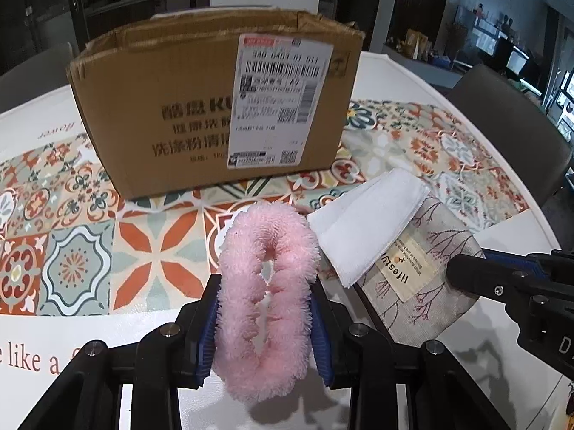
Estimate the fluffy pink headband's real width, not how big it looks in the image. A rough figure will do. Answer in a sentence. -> It measures about 0.04 m.
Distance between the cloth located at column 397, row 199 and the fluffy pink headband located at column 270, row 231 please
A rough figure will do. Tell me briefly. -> Roughly 0.09 m in a straight line.
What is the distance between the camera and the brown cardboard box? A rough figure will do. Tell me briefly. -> About 0.16 m from the camera.
